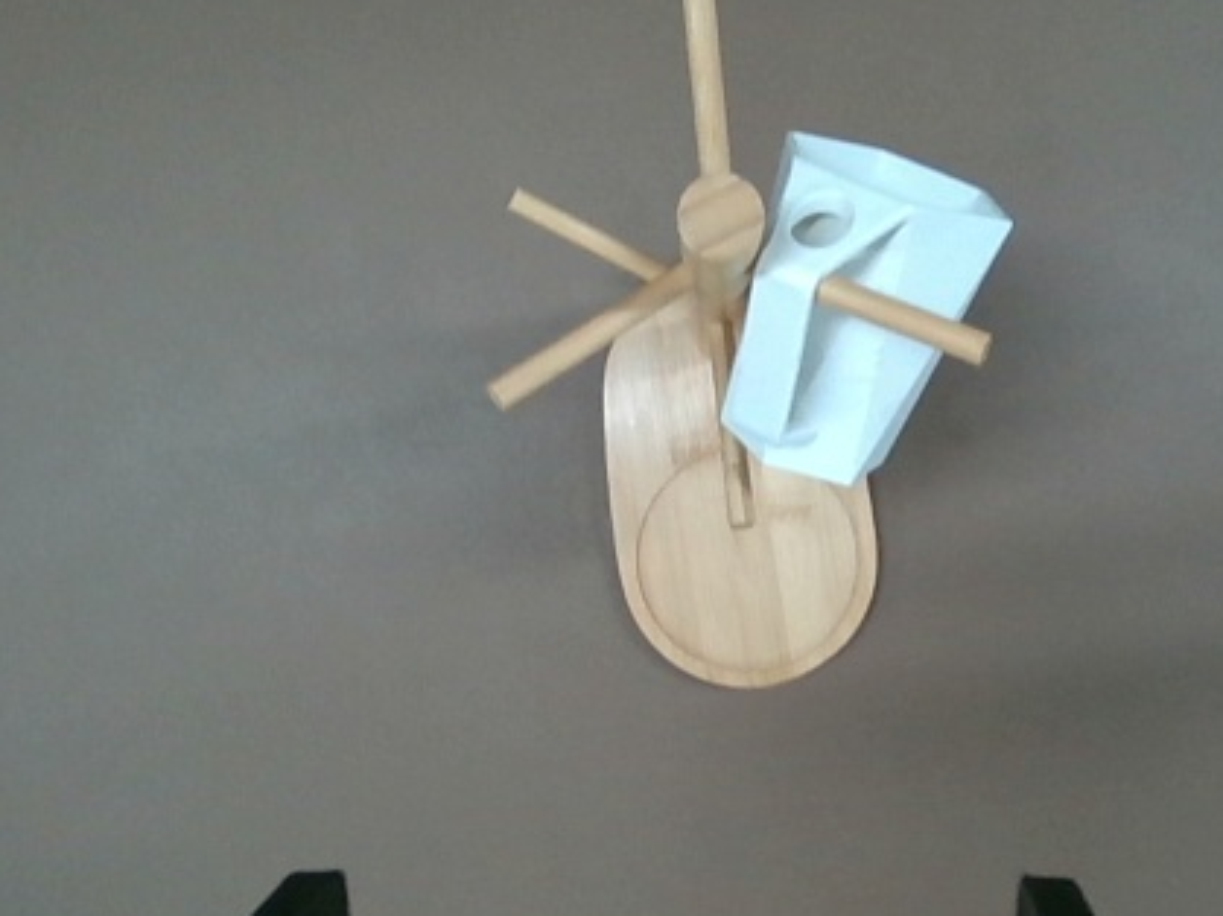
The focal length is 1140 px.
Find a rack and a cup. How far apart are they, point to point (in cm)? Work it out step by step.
Rack: at (745, 587), depth ≈ 60.7 cm
Cup: at (850, 357), depth ≈ 37.8 cm
Offset in the image plane ≈ 9.8 cm
Depth offset = 60.7 - 37.8 = 22.9 cm
Total distance = √(offset in the image plane² + depth offset²) = √(9.8² + 22.9²) = 24.9 cm
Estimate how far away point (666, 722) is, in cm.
61.8
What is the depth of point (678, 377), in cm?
60.0
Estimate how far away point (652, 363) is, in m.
0.600
